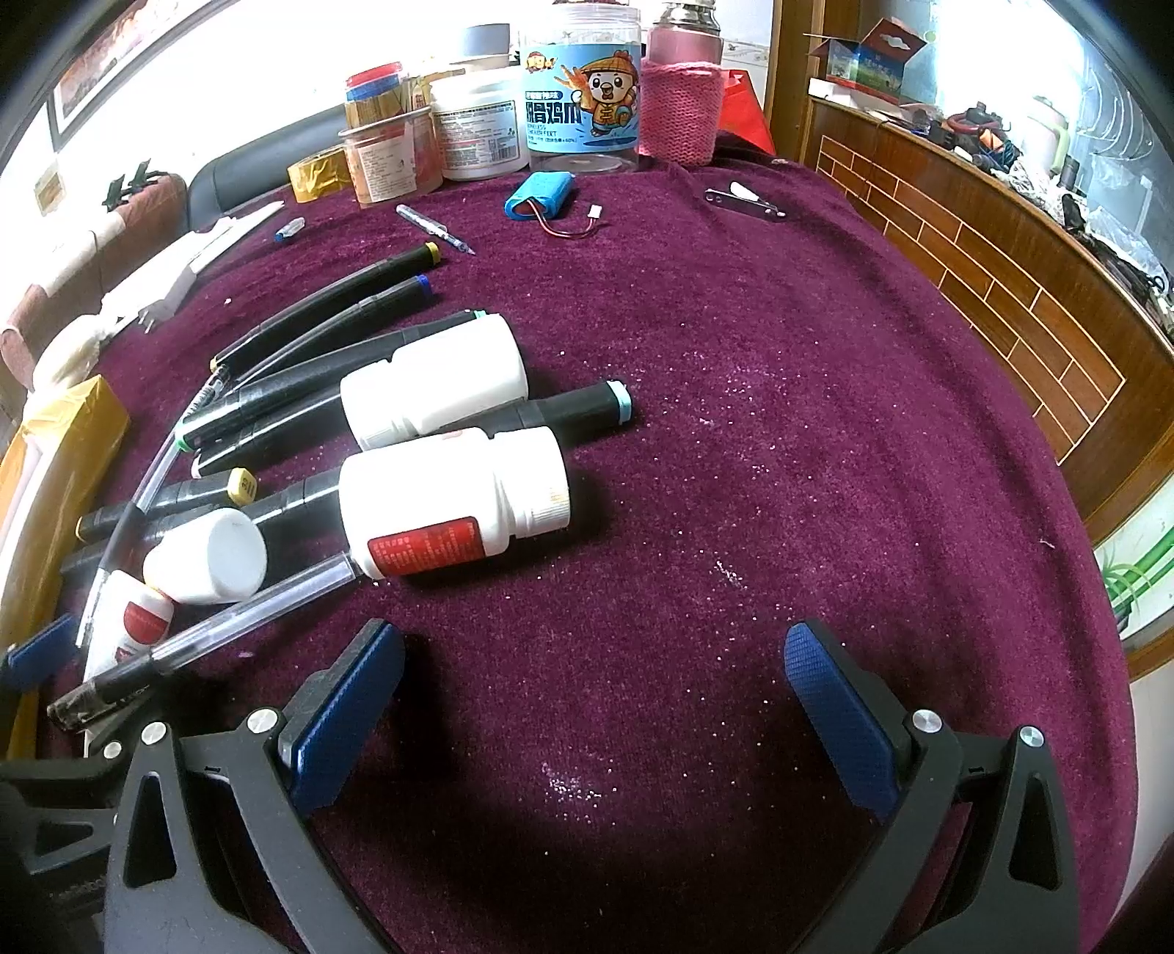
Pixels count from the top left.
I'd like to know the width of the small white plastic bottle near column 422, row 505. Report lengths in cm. 3.2 cm
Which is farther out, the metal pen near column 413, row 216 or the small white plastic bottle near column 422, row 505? the metal pen
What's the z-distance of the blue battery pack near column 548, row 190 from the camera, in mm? 250 mm
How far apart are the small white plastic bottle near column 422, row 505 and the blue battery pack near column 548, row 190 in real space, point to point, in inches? 10.0 in
